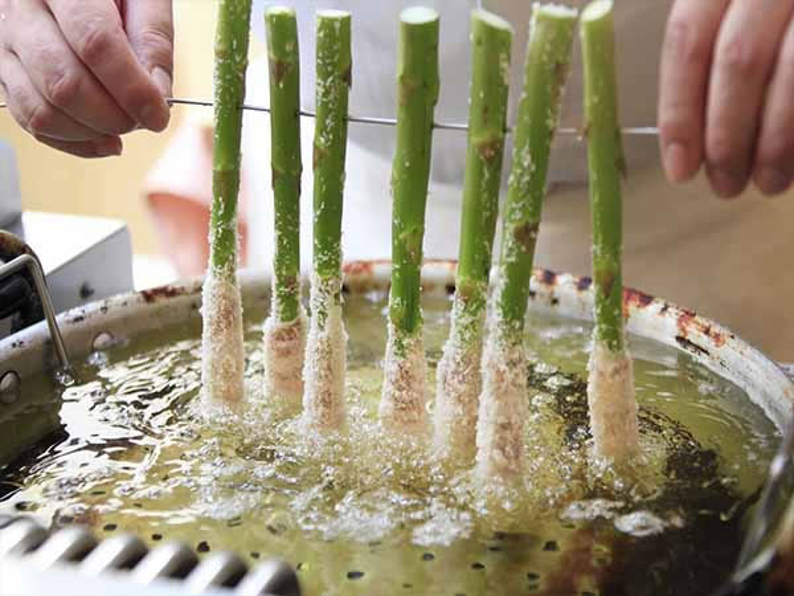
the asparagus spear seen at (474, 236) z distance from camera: 53 cm
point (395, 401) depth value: 55 cm
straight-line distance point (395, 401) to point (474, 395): 3 cm
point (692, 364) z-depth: 60 cm
